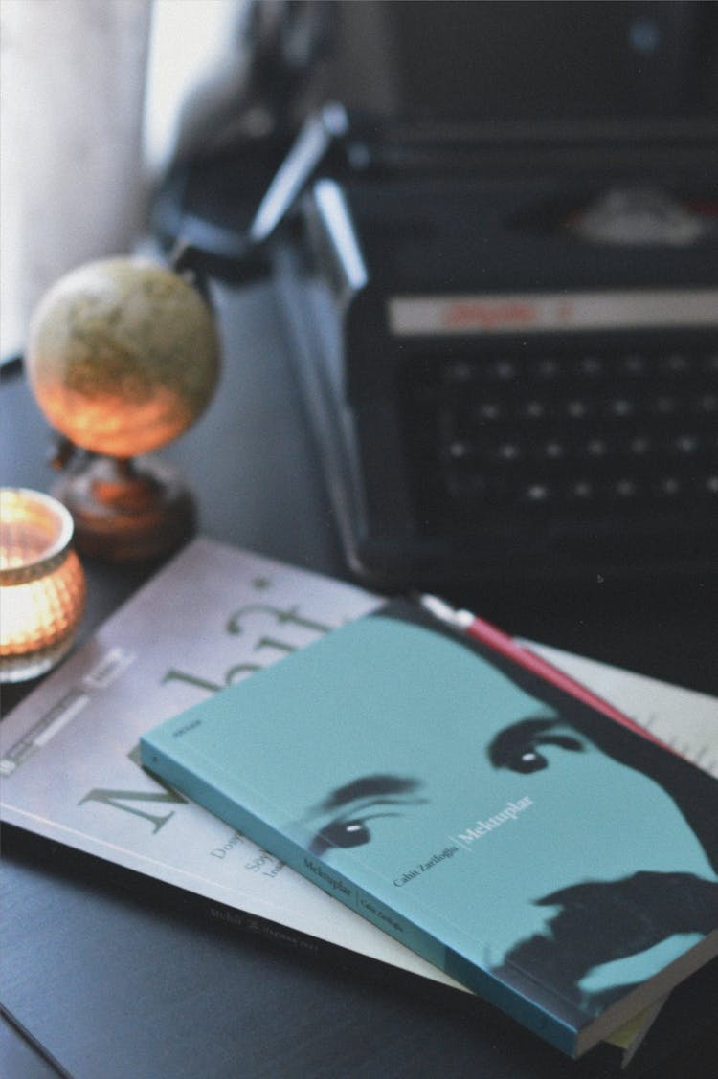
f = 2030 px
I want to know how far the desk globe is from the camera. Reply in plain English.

79.4 cm or so.

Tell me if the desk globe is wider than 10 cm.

No

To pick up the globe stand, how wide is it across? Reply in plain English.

Approximately 6.0 cm.

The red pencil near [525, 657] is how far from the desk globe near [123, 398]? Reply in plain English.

The distance is about 18.6 cm.

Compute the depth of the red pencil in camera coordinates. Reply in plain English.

77.6 cm or so.

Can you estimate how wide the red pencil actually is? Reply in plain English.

Probably around 0.7 cm.

